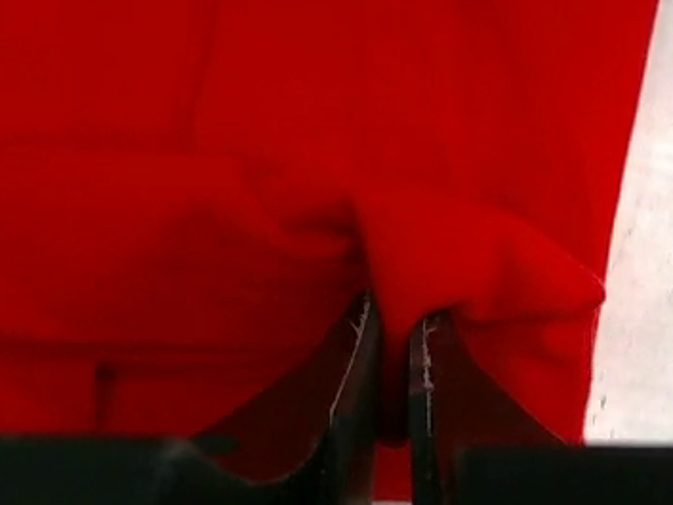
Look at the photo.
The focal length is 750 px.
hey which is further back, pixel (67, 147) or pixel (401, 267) pixel (67, 147)
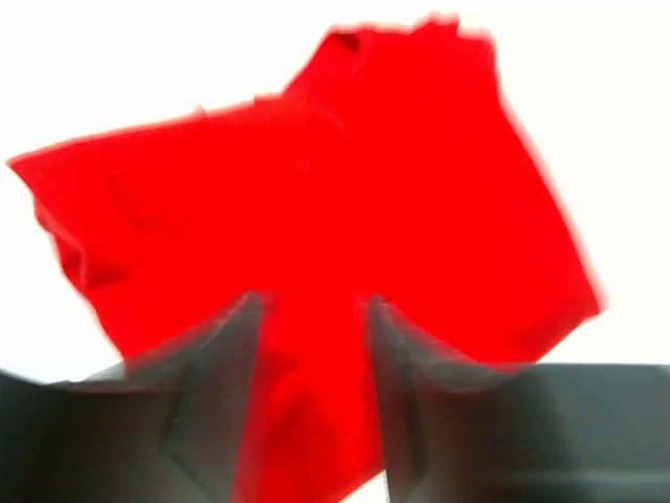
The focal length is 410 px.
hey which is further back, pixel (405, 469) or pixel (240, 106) pixel (240, 106)
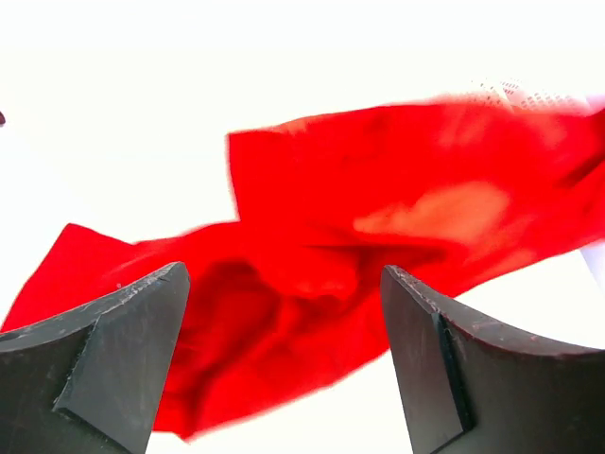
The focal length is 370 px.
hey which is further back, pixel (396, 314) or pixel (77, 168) pixel (77, 168)
